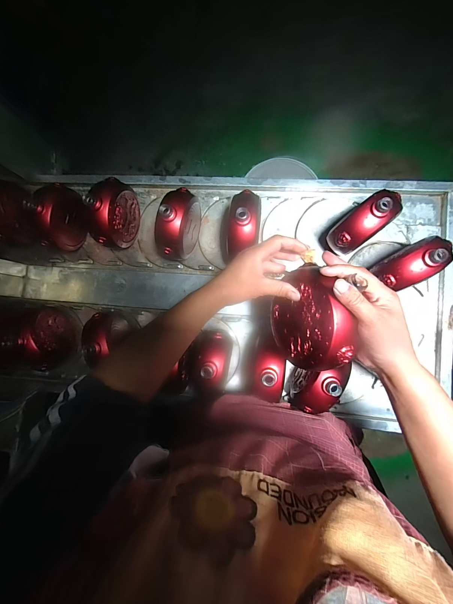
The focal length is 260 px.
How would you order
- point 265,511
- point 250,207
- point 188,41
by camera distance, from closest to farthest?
point 265,511, point 250,207, point 188,41

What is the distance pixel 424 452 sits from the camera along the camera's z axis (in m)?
0.277

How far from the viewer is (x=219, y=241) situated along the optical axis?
621 mm

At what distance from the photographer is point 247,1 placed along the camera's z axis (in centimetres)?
110.3

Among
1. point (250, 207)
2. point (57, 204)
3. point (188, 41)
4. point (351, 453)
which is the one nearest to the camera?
point (351, 453)

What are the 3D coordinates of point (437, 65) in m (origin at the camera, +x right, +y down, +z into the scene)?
(0.896, -1.003, 1.103)

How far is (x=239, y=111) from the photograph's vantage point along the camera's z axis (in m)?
1.313

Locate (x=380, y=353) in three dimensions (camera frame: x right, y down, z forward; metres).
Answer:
(0.165, 0.055, 0.280)

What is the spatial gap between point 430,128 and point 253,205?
1.308 m

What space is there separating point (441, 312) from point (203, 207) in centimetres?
57.7

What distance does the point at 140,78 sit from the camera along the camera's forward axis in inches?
45.86

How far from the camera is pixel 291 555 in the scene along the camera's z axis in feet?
0.548

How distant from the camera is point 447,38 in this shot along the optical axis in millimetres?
1050

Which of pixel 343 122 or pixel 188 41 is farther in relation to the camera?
pixel 343 122

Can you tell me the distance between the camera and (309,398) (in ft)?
1.551

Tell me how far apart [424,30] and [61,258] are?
1.642 m

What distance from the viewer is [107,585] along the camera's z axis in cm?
13.3

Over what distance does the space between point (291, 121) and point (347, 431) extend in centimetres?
143.3

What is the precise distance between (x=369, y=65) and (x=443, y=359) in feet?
4.555

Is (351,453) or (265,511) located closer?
(265,511)

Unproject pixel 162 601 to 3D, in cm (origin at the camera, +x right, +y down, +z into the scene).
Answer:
(-3.3, 15.4, 13.4)

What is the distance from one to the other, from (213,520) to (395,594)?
0.356ft

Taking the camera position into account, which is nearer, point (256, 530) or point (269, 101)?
point (256, 530)
